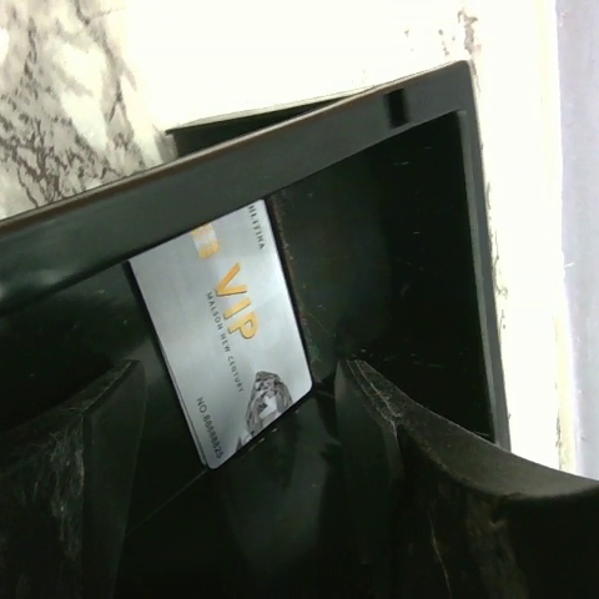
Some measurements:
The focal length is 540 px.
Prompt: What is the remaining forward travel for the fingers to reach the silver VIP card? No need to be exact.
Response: 1 inch.

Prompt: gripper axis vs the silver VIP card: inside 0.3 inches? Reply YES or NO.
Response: NO.

